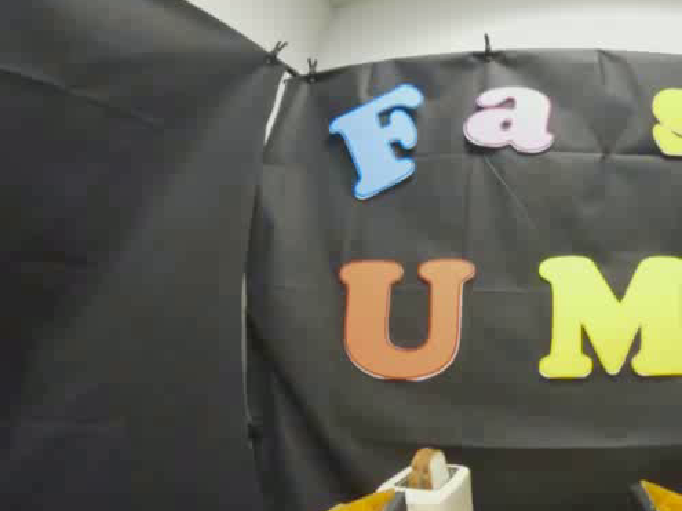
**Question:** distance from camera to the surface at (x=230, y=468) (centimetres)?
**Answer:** 96.5 cm.

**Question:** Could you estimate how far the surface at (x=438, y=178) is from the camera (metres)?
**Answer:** 1.078 m.

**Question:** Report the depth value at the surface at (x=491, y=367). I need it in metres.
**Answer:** 0.873 m.

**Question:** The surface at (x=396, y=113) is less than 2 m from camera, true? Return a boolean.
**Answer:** True

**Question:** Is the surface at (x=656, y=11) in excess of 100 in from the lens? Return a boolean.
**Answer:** False

